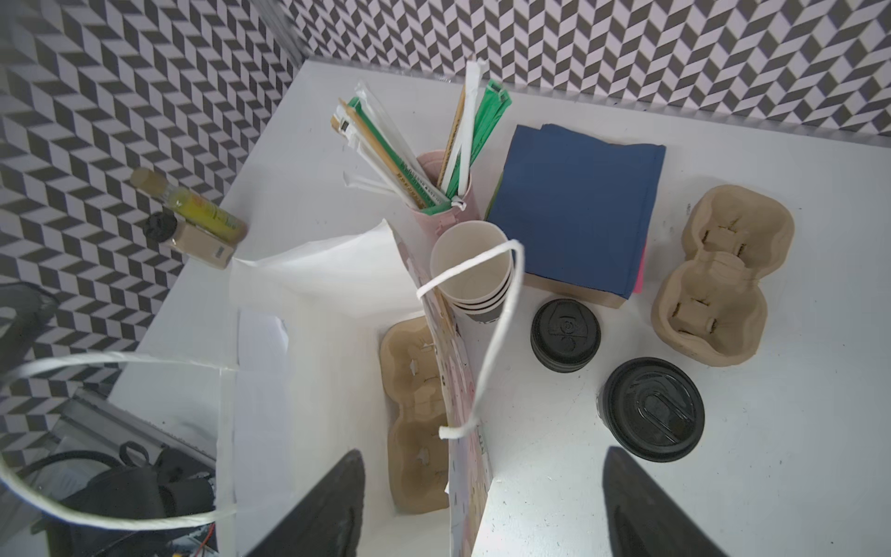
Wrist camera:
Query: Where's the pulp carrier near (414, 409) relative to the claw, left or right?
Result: Left.
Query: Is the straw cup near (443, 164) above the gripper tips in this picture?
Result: Yes.
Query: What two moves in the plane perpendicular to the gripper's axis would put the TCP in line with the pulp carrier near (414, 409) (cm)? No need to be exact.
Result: Left: 6 cm, down: 22 cm.
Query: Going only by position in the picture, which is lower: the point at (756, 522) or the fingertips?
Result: The point at (756, 522).
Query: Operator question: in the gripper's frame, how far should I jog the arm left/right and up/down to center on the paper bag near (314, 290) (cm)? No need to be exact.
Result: Left: 13 cm, down: 4 cm.
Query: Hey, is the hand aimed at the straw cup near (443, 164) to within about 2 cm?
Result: No.
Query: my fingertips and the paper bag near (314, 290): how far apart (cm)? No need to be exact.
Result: 23 cm.
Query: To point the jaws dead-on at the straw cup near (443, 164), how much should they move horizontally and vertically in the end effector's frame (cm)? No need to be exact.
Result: Left: 2 cm, up: 4 cm.
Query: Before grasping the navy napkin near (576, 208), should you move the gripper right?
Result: Yes.
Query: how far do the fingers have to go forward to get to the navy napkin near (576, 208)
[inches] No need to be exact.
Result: 14 in.
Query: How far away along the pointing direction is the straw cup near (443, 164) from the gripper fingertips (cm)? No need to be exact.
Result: 36 cm.
